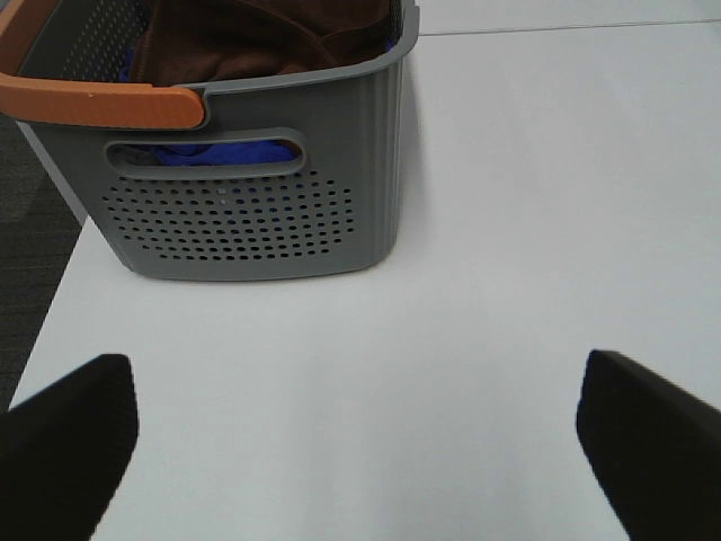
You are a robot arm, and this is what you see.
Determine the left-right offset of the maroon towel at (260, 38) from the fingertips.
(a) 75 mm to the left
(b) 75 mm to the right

(a) 75 mm to the left

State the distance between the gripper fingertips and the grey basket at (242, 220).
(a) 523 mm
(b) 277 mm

(b) 277 mm

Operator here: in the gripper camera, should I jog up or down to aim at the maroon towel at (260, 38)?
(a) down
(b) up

(b) up

